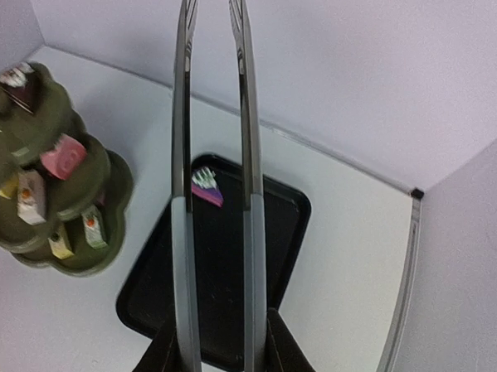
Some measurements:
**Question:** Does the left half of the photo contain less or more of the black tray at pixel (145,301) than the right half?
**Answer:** More

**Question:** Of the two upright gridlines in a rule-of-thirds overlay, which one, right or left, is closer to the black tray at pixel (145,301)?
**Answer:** Left

